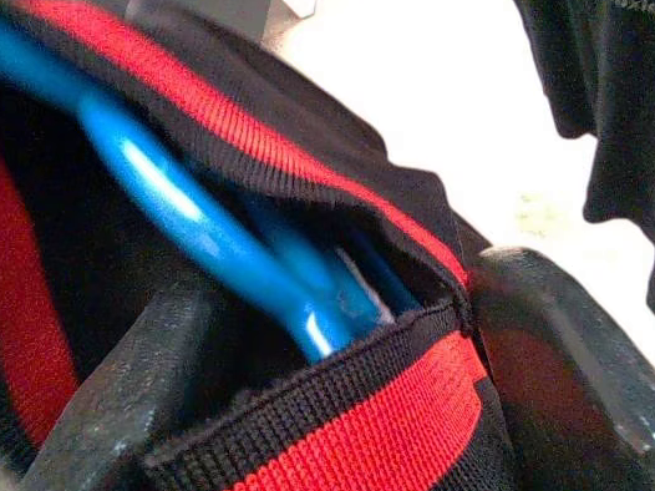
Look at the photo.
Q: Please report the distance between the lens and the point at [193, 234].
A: 2.7 inches.
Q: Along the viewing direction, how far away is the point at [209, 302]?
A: 2.8 inches.
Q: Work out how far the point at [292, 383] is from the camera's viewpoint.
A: 2.3 inches.
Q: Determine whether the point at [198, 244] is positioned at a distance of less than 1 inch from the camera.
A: No.
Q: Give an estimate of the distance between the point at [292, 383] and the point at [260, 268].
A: 0.8 inches.
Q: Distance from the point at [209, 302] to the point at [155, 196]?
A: 0.7 inches.
